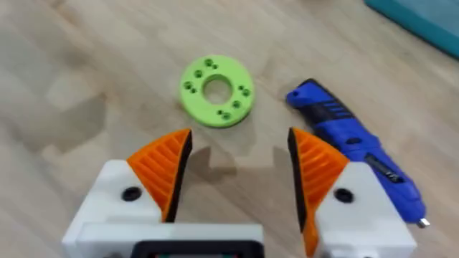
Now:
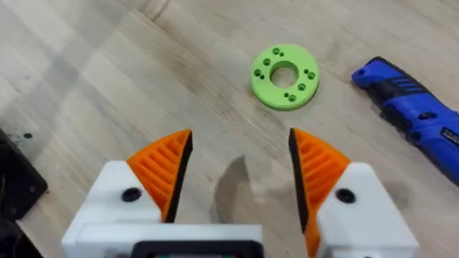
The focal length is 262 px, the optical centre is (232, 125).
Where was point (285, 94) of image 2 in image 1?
[219, 112]
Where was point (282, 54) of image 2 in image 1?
[215, 67]
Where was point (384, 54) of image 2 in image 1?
[316, 76]
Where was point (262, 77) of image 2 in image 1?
[194, 91]
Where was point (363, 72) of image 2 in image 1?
[297, 93]
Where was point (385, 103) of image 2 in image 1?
[317, 126]
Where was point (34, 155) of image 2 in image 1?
out of view
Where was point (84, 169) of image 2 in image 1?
out of view
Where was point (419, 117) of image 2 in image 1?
[347, 142]
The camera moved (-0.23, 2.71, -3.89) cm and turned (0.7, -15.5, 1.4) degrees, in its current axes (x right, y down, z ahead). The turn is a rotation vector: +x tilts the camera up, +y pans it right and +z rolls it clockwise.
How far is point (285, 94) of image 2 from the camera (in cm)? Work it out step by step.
In image 1: (219, 112)
Lens distortion: small
Without the rotation = (219, 112) rotated by (-0.7, 15.5, -1.4) degrees = (291, 114)
Disparity in y = 114 − 94 = 20 px
Pixels from centre = 114 − 125 = -11 px
Depth = (focal length × move down − pixels from centre × move ahead) / disparity = (262 × 2.71 − (-11) × (-3.89)) / 20 = (710.02 − 42.79) / 20 = 667.23 / 20 = 33.4 cm
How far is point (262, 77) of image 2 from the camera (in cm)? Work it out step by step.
In image 1: (194, 91)
Lens distortion: small
Without the rotation = (194, 91) rotated by (-0.7, 15.5, -1.4) degrees = (265, 94)
Disparity in y = 94 − 77 = 17 px
Pixels from centre = 94 − 125 = -31 px
Depth = (focal length × move down − pixels from centre × move ahead) / disparity = (262 × 2.71 − (-31) × (-3.89)) / 17 = (710.02 − 120.59) / 17 = 589.43 / 17 = 34.7 cm
